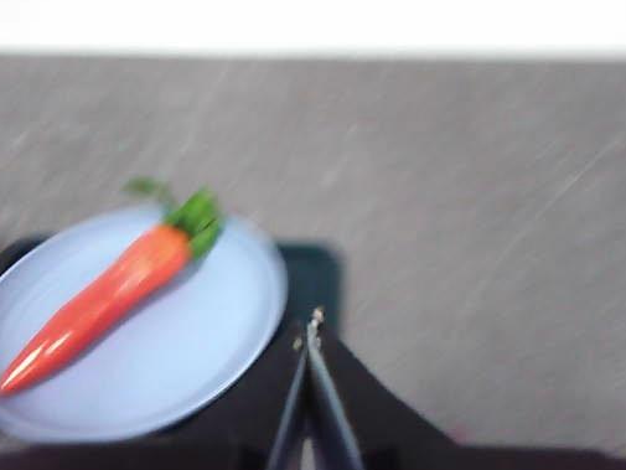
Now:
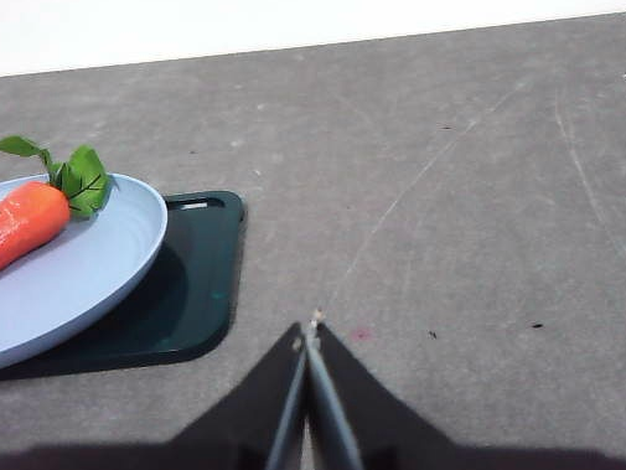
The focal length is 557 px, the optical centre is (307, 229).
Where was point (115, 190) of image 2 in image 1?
[226, 234]
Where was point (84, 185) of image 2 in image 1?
[200, 228]
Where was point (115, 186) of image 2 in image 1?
[226, 231]
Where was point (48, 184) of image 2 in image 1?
[168, 225]
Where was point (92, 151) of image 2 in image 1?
[209, 200]
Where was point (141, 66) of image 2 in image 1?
[226, 59]
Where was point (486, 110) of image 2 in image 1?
[580, 172]
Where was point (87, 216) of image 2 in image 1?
[199, 256]
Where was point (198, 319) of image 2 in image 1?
hidden
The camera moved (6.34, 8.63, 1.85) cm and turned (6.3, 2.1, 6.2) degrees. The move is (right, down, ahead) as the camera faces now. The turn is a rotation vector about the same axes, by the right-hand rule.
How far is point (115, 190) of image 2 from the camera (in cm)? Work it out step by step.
Match in image 1: (226, 234)
Lens distortion: small
With the camera's turn undone = (226, 234) rotated by (-6.3, -2.1, -6.2) degrees = (209, 306)
Shift in y = 306 - 190 = 116 px
Pixels from centre = 306 - 229 = 77 px
Depth = (focal length * move down - pixels from centre * move ahead) / shift = (557 * 8.63 - 77 * 1.85) / 116 = (4806.91 - 142.45) / 116 = 4664.46 / 116 = 40.2 cm
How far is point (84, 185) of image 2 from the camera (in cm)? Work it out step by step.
Match in image 1: (200, 228)
Lens distortion: small
With the camera's turn undone = (200, 228) rotated by (-6.3, -2.1, -6.2) degrees = (182, 302)
Shift in y = 302 - 185 = 117 px
Pixels from centre = 302 - 229 = 73 px
Depth = (focal length * move down - pixels from centre * move ahead) / shift = (557 * 8.63 - 73 * 1.85) / 117 = (4806.91 - 135.05) / 117 = 4671.86 / 117 = 39.9 cm
